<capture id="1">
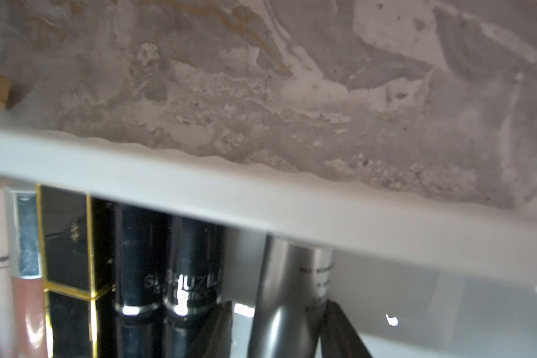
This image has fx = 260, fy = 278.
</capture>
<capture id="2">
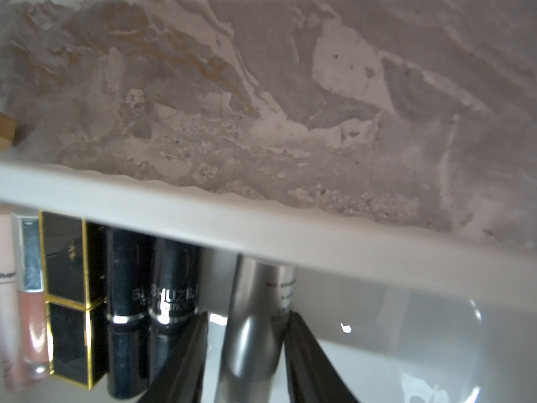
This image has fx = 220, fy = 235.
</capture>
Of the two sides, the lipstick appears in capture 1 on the left.
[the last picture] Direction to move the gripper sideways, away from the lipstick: right.
